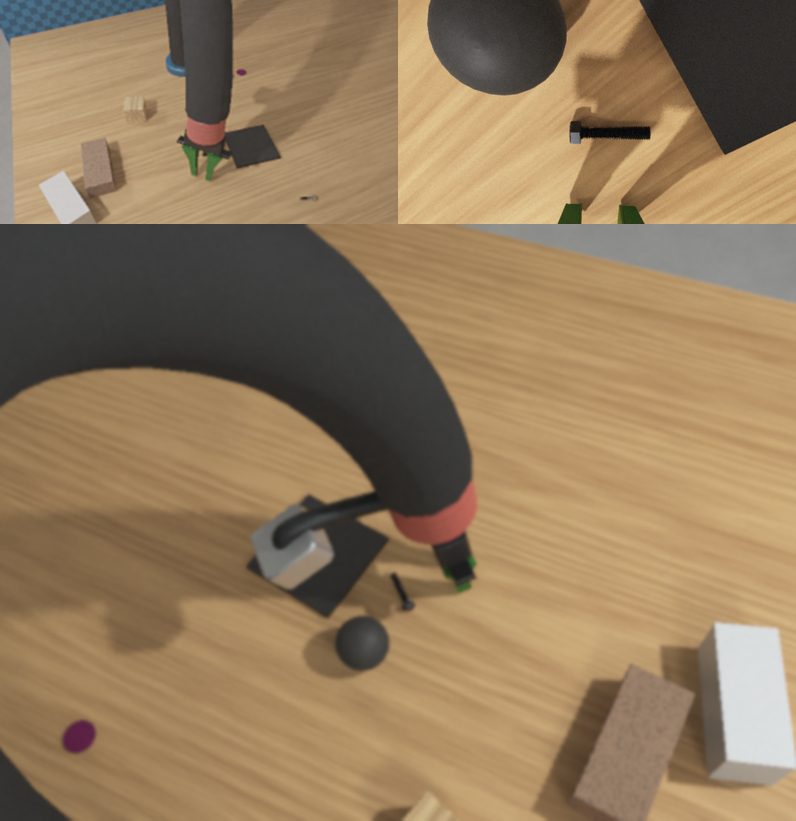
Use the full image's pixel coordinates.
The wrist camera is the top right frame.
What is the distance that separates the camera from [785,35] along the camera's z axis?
10.4 centimetres

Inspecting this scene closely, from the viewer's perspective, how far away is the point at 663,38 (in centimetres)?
10.5

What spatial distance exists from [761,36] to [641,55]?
0.140 ft

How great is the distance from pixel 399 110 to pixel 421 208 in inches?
2.15

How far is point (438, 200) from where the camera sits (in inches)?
5.76

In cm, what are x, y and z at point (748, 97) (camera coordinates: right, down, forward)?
(5.9, -0.6, 11.4)

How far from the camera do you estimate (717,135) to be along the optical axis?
0.12m

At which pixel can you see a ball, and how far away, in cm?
(498, 42), 7.3 cm

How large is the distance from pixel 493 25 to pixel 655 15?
0.06 m

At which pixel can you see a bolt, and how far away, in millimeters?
(605, 132), 120 millimeters

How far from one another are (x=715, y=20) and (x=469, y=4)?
79mm

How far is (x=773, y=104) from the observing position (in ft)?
0.38

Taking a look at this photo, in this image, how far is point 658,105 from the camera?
0.401ft

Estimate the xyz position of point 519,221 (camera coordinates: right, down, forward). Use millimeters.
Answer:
(-40, 56, 151)

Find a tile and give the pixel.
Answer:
(733, 62)

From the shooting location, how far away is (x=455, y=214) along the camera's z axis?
0.493 ft

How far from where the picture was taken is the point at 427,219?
0.15m
